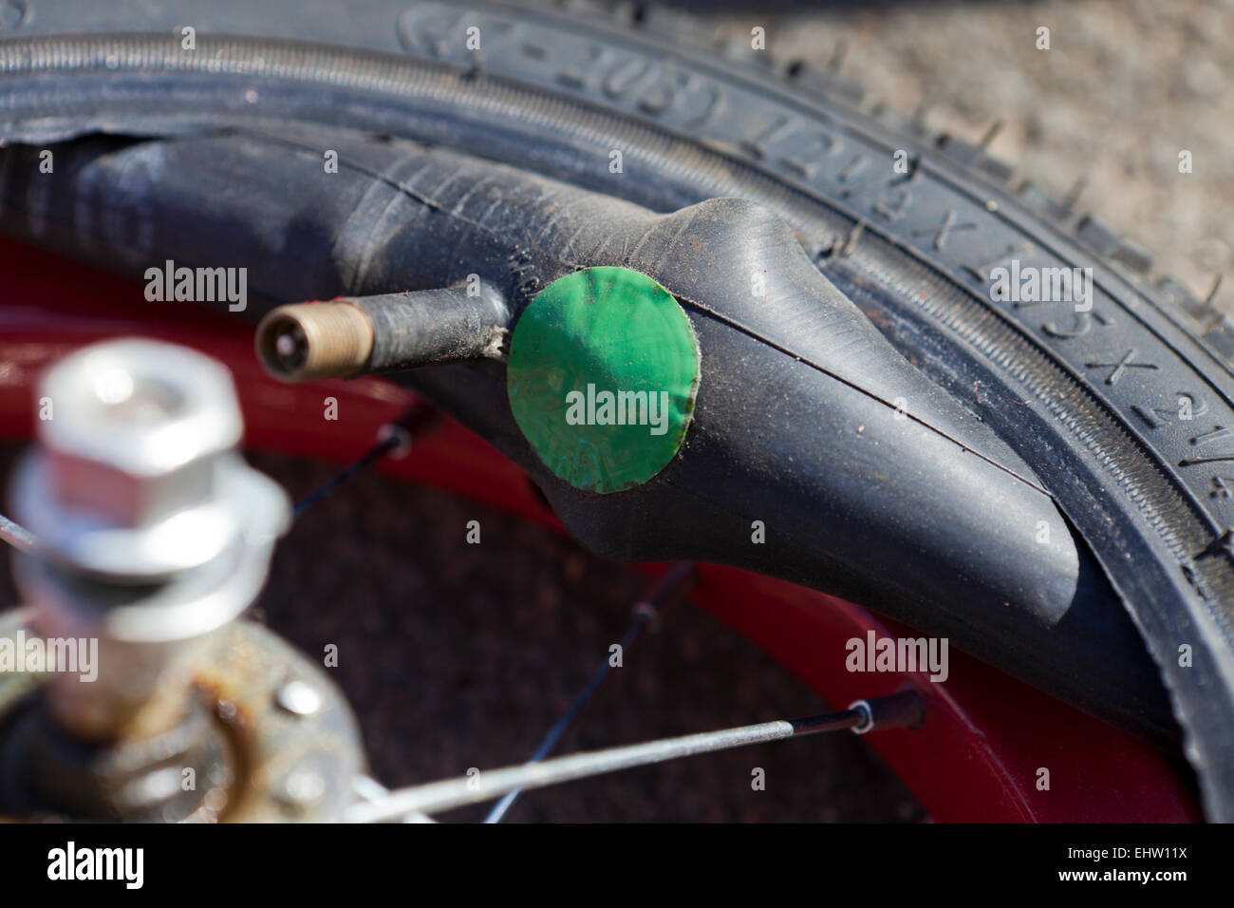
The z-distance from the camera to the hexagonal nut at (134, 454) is 13.8 centimeters.
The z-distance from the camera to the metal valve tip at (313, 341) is 18.5 centimeters.
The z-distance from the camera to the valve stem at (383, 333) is 19.7 centimeters.
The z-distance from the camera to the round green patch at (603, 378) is 21.0 centimeters.
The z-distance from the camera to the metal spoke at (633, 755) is 20.5 centimeters.
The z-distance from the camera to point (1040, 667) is 21.3 centimeters.
